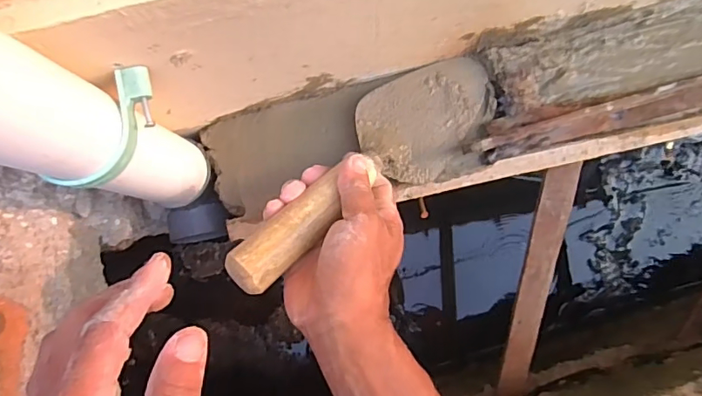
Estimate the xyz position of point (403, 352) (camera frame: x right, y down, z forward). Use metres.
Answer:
(0.032, 0.092, 0.313)

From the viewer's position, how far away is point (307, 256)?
34.6 cm

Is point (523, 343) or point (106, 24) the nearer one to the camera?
point (106, 24)

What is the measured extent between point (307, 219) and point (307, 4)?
0.14m

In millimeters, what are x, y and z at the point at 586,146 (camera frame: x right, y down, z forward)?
(208, -46, 447)

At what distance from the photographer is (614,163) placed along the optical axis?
2.779 ft

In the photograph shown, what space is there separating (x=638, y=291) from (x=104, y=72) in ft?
2.74

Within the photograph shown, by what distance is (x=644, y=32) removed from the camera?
1.444 ft

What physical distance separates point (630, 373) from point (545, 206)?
0.21 meters

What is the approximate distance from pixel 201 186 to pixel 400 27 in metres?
0.22

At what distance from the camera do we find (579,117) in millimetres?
417

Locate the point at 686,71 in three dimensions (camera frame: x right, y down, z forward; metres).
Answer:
(0.296, -0.113, 0.443)

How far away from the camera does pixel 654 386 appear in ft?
1.66

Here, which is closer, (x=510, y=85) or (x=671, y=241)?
(x=510, y=85)

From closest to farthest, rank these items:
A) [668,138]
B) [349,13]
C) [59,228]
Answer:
[349,13] < [59,228] < [668,138]

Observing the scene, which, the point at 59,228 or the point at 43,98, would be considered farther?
the point at 59,228

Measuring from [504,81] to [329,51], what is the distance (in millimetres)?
163

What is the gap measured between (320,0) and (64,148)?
16.2cm

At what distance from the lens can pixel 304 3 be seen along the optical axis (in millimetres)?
290

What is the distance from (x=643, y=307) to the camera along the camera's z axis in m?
0.78

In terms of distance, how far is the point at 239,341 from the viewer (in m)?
0.84

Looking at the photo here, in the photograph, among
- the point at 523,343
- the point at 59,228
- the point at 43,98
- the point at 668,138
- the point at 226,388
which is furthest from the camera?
the point at 226,388

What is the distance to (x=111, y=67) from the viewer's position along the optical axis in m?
0.31
